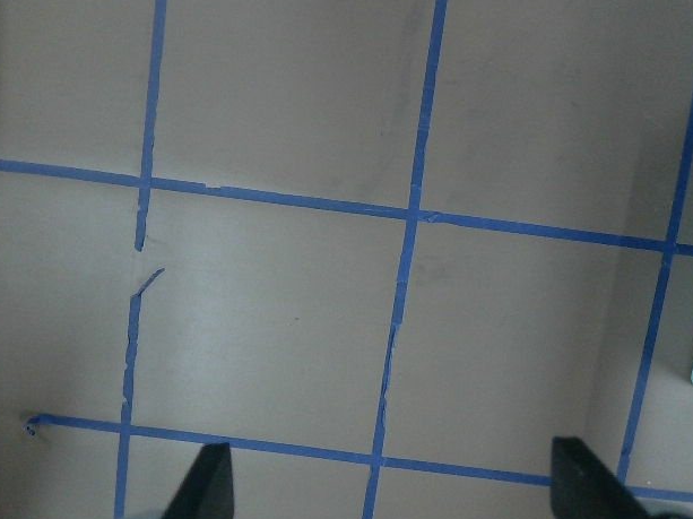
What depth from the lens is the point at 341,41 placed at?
461 mm

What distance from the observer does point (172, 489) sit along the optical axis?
1.709 ft

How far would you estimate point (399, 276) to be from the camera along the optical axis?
0.487 metres

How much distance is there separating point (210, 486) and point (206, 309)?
0.386 m

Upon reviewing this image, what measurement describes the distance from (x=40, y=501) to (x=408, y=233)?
1.494 ft

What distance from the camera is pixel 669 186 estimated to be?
0.469 meters

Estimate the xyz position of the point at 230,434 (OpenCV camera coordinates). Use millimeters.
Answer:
(-114, 171, 512)

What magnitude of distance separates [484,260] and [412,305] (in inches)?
3.11

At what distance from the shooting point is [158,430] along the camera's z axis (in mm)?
513

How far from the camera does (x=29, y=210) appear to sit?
1.605 ft

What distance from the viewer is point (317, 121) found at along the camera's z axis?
18.54 inches

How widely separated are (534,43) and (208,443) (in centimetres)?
48.0

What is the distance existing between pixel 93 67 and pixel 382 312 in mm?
344

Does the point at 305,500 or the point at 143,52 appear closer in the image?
the point at 143,52

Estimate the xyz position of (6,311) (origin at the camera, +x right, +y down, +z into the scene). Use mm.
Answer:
(-325, 50, 502)

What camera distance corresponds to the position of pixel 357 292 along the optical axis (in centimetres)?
49.0

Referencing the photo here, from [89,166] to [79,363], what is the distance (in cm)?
18.8

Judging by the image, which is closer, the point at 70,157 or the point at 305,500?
the point at 70,157

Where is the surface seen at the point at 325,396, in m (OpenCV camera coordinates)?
(-0.021, 0.132, 0.504)

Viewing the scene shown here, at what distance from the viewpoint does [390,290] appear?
489 millimetres
